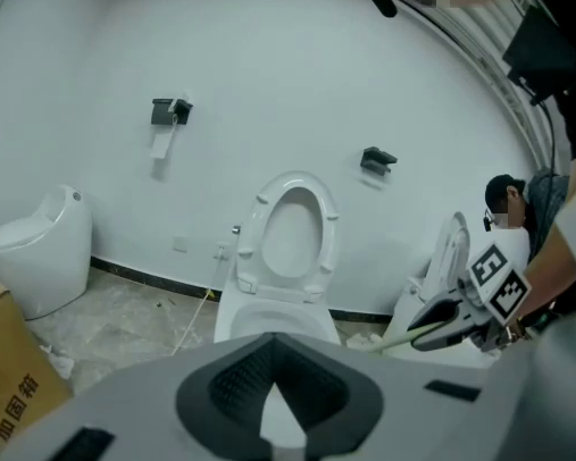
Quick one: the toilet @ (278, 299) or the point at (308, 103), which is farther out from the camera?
The point at (308, 103), I'd say.
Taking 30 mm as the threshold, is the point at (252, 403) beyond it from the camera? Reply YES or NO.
YES
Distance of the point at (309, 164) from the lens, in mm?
I'd say 892 mm.
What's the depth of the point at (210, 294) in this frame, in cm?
The point at (210, 294) sits about 96.1 cm away.
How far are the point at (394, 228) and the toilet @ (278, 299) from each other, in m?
Looks like 0.916 m.
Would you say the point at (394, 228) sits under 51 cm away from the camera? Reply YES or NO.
NO
